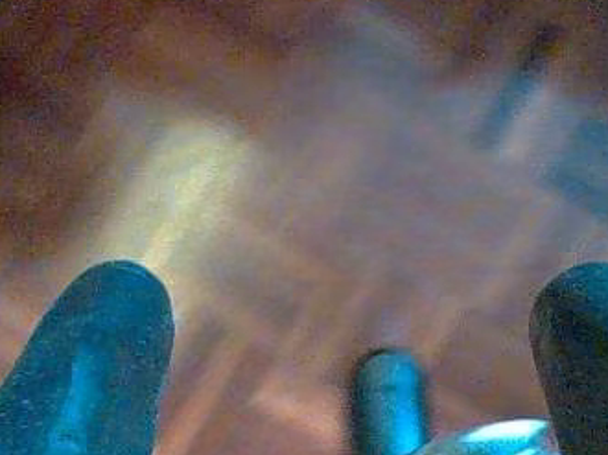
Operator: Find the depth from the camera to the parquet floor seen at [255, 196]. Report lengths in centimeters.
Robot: 66.5 cm
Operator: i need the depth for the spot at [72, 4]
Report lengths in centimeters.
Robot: 66.9 cm
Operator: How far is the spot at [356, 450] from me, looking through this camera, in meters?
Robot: 0.633 m
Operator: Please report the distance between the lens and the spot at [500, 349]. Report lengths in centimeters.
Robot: 65.9 cm
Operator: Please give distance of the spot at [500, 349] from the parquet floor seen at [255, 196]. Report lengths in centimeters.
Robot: 25.7 cm
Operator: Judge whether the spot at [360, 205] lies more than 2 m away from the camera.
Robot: no
